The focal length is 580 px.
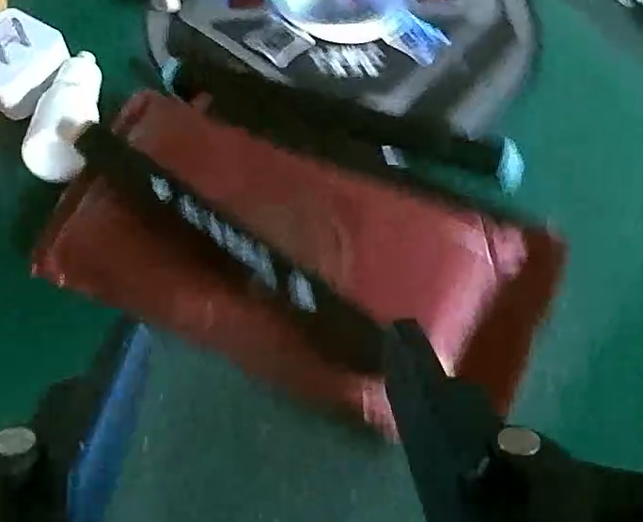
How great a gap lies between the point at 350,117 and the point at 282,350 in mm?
93

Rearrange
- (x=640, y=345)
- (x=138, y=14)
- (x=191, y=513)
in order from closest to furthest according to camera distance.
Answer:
(x=191, y=513)
(x=640, y=345)
(x=138, y=14)

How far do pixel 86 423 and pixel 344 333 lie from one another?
0.081 meters

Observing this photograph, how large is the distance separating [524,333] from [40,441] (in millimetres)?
138

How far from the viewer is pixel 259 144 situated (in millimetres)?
191

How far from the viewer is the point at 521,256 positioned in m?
0.184

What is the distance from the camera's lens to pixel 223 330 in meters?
0.172

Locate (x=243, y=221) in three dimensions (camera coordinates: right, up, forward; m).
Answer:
(-0.024, 0.012, 0.180)

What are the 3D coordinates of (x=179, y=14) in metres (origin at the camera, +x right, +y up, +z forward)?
(-0.068, 0.118, 0.254)

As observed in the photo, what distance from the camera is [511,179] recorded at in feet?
0.678

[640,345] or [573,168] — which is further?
[573,168]

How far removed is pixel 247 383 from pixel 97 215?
0.076 m

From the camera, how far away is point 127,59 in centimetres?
24.2

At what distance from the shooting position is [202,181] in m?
0.187

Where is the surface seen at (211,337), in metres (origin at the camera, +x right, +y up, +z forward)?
(-0.034, -0.024, 0.176)

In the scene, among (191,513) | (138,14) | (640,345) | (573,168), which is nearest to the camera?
(191,513)

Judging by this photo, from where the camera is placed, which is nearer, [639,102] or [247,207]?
[247,207]

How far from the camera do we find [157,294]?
0.175 meters

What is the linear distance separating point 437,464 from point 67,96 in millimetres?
187

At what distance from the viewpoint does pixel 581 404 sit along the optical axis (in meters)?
0.182

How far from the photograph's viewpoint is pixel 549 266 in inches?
7.02

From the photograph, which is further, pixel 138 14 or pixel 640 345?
pixel 138 14

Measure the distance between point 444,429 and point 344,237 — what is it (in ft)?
0.312
